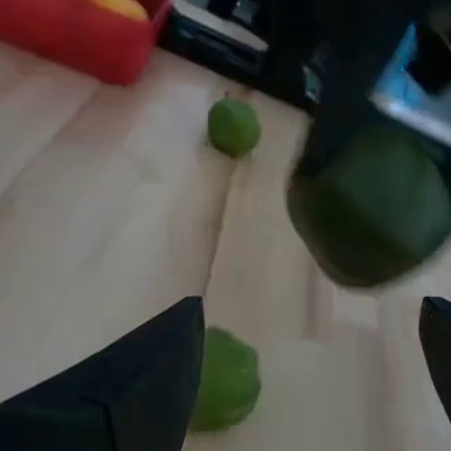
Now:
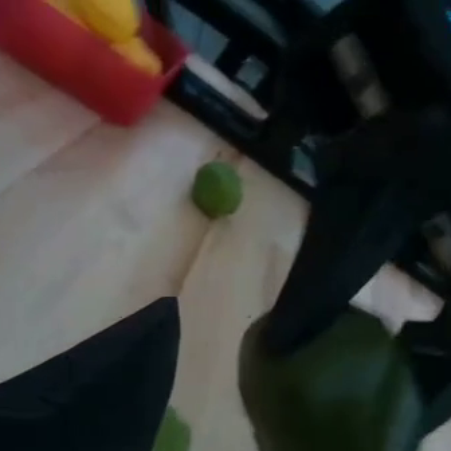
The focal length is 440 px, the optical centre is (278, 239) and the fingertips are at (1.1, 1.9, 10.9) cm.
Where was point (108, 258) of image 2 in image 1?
[140, 214]
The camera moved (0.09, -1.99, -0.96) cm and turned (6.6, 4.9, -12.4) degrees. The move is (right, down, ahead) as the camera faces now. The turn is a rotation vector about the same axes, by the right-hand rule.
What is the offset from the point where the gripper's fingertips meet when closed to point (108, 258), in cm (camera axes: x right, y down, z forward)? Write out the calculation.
Match in image 1: (140, 214)
Lens distortion: small
Corrected for the turn = (140, 214) rotated by (-6.6, -4.9, 12.4) degrees = (102, 230)
Parallax in y = 230 - 258 = -28 px
Pixels from centre = 230 - 239 = -9 px
Depth = (focal length · move down - pixels from centre · move ahead) / parallax = (440 · (-1.99) - (-9) · (-0.96)) / (-28) = (-875.6 - 8.64) / (-28) = -884.24 / (-28) = 31.6 cm
Right of the camera = (x - centre x) · depth / focal length = (108 - 278) · 31.6 / 440 = -12.2 cm
Down from the camera = (y - centre y) · depth / focal length = (258 - 239) · 31.6 / 440 = 1.4 cm
Offset = (right, down, depth) - fingertips = (-12.2, 1.4, 31.6) - (1.1, 1.9, 10.9) = (-13.3, -0.5, 20.7) cm
Would closing now pinch that exact spot? no
